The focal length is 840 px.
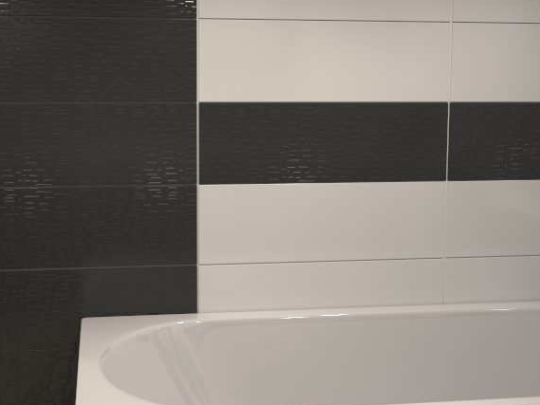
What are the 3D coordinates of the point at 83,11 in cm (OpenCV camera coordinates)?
(-61, -63, 272)

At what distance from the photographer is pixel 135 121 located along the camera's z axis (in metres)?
2.80

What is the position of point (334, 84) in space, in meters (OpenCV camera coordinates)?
(0.22, -0.41, 2.92)

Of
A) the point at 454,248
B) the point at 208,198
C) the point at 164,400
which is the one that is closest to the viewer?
the point at 164,400

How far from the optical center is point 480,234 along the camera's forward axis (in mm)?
3103

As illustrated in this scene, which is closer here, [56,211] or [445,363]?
[56,211]

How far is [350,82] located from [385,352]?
0.95m

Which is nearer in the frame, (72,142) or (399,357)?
(72,142)

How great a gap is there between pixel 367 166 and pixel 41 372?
4.38ft

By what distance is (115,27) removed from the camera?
9.02 feet

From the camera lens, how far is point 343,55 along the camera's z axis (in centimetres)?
292

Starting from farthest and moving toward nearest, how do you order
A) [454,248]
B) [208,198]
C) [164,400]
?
[454,248] → [208,198] → [164,400]

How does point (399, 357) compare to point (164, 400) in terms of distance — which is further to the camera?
point (399, 357)

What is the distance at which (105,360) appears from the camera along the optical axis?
245cm

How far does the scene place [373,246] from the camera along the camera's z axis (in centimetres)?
303

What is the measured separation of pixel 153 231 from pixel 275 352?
588mm

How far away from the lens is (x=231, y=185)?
2.89 metres

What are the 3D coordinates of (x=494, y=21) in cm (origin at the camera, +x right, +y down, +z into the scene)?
(79, -64, 301)

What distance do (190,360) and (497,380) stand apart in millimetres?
1108

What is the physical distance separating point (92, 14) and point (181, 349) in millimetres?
1147

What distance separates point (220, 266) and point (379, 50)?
0.93 meters

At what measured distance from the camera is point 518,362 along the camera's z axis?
3.07 meters

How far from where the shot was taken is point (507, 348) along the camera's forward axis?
3.07 metres
